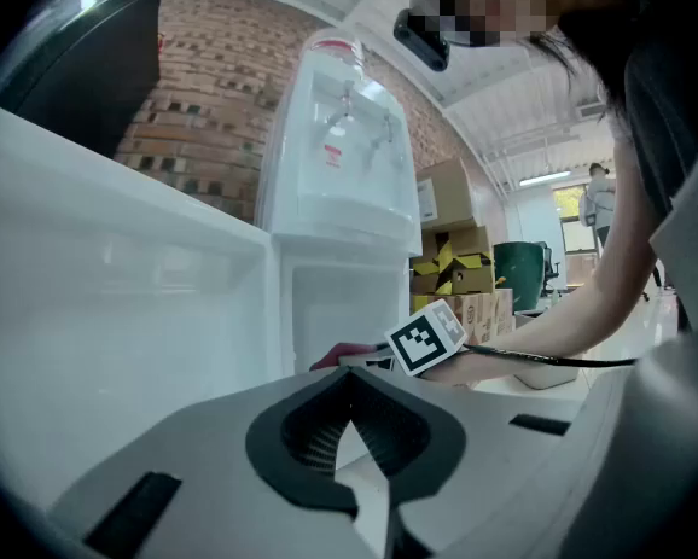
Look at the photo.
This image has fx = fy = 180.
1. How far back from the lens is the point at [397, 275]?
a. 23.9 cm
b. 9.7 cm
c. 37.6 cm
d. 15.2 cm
c
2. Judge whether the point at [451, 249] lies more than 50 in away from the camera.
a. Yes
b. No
b
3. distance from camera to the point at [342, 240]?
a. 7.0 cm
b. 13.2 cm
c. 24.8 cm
c
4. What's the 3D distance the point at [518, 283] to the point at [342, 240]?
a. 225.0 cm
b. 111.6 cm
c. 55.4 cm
a
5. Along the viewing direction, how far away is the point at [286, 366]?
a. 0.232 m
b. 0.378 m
a
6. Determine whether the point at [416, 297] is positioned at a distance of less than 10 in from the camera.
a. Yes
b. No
b
